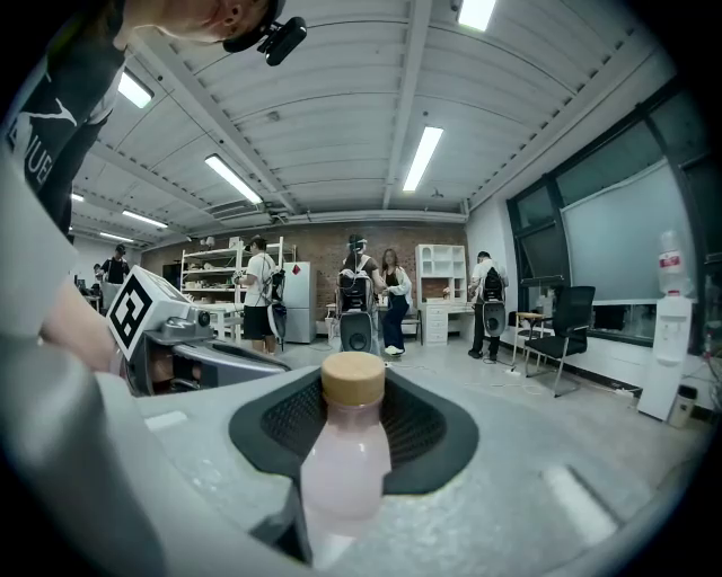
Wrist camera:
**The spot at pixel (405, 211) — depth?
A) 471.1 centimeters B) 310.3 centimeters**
B

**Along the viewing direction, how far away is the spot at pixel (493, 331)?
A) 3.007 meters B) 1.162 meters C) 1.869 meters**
C

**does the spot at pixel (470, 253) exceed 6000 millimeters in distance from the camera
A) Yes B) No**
B

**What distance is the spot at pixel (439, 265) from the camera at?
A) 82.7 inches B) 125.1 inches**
B

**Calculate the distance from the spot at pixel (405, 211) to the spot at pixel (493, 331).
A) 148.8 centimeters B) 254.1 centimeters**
B

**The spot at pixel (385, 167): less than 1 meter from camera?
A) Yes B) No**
B

